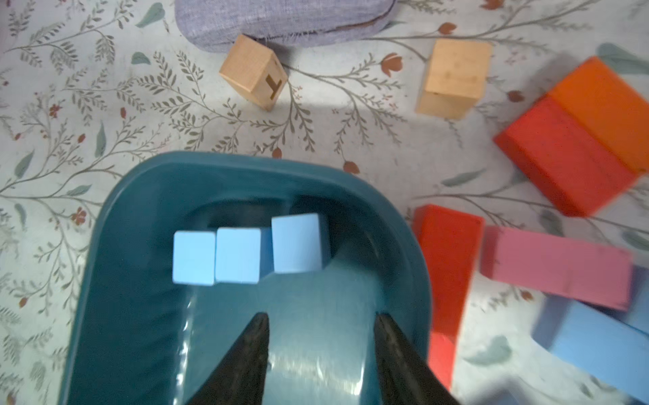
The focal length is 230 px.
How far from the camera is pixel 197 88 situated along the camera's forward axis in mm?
194

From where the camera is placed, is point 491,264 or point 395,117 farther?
point 395,117

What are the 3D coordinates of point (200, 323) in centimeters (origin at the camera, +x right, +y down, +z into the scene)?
(-9.1, 8.7, 16.9)

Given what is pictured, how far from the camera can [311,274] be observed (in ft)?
0.524

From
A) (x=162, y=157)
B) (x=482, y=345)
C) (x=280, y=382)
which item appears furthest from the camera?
(x=280, y=382)

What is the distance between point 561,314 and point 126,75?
0.361 m

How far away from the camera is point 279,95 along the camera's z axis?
177 millimetres

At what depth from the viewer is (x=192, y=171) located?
12.3 centimetres

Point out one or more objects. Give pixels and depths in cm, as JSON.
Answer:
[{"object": "red-orange block", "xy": [579, 140], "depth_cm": 12.3}]

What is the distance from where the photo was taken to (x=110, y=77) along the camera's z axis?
0.213 m

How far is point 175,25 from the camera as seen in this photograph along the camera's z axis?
203mm

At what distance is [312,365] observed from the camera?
155 millimetres

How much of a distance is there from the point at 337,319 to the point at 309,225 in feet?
0.226

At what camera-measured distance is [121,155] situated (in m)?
0.203

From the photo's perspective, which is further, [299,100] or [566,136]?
[299,100]

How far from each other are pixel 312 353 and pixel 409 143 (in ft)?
0.491

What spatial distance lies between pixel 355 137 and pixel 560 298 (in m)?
0.147

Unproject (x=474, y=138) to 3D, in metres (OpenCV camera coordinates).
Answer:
(0.099, -0.036, 0.147)
